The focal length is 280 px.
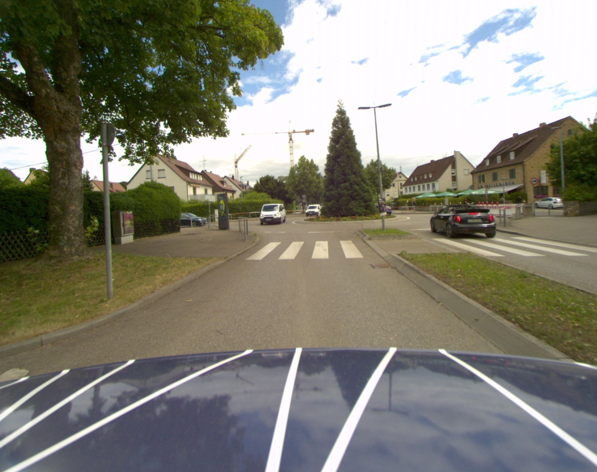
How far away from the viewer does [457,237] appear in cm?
1242

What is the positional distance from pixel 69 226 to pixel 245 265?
171 inches

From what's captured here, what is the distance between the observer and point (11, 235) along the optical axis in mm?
8394

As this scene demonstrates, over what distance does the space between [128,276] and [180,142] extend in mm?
4813

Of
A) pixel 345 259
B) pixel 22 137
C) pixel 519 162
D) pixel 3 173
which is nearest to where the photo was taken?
pixel 345 259

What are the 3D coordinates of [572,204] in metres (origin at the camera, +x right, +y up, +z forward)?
(17.19, 2.03, 17.40)

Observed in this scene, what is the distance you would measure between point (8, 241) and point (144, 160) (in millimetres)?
5586

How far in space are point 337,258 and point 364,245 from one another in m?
2.93

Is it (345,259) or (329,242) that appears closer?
(345,259)

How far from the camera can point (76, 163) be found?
6.74 metres

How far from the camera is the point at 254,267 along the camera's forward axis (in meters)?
8.04

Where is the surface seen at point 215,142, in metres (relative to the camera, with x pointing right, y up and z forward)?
(-3.17, 3.58, 10.36)

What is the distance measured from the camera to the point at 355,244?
11.5m

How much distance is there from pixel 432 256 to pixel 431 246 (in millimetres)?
2077

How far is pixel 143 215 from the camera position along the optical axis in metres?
14.5

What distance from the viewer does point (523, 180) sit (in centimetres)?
3903

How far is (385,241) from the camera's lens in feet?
38.8

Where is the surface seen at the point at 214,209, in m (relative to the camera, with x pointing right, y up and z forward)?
(-11.36, 3.62, 37.63)

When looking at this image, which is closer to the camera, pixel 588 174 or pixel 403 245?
pixel 403 245

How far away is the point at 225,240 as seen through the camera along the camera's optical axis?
45.1 ft

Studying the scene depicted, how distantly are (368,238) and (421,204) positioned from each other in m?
34.7

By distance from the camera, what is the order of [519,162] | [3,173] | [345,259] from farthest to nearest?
[3,173]
[519,162]
[345,259]

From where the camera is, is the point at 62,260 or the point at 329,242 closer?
the point at 62,260
